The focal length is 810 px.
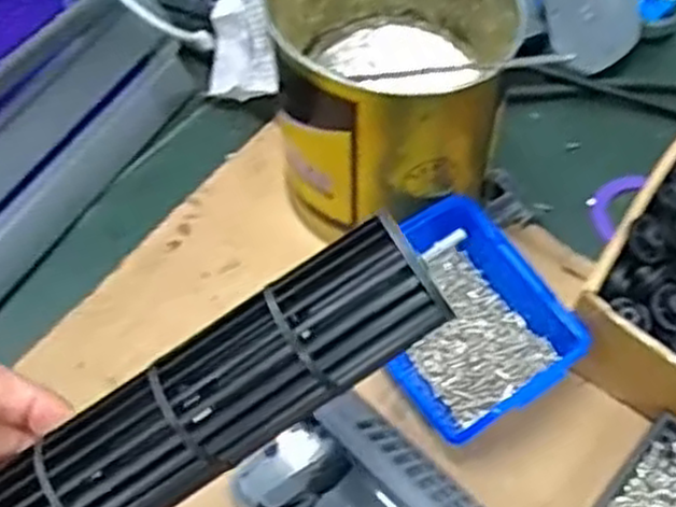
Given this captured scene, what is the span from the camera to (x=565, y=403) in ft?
1.332

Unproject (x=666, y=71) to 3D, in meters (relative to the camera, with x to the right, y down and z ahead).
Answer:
(0.227, -0.126, 0.541)

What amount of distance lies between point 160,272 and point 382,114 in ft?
0.482

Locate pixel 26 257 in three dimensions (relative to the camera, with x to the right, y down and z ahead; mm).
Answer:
(-157, 4, 455)

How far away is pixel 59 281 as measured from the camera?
46.6 cm

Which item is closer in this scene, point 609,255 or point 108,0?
point 609,255

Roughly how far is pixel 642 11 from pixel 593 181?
130 millimetres

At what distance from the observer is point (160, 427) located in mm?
260

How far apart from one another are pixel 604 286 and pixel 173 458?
0.218 meters

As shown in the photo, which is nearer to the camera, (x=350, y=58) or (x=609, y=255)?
(x=609, y=255)

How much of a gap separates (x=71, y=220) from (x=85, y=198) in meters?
0.014

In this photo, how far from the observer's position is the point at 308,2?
434mm

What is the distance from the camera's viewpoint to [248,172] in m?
0.484

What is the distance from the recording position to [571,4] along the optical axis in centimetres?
50.9

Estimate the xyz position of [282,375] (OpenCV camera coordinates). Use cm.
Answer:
(-1.6, 3.8, 25.8)

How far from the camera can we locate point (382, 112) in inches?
16.92

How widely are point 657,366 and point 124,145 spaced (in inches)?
12.38

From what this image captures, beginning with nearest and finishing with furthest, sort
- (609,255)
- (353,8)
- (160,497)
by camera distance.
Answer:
(160,497)
(609,255)
(353,8)

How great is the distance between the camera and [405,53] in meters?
0.460

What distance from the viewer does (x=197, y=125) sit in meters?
0.515

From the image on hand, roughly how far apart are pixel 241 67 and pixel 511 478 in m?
0.286

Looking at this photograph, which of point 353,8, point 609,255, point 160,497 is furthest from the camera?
point 353,8

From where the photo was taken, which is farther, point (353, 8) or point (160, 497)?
point (353, 8)
